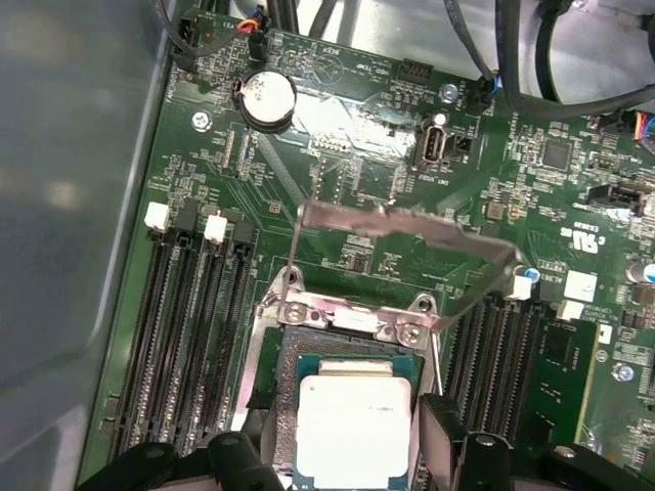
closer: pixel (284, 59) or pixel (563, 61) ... pixel (284, 59)
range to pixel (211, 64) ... 16 centimetres
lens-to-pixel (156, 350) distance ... 15 centimetres
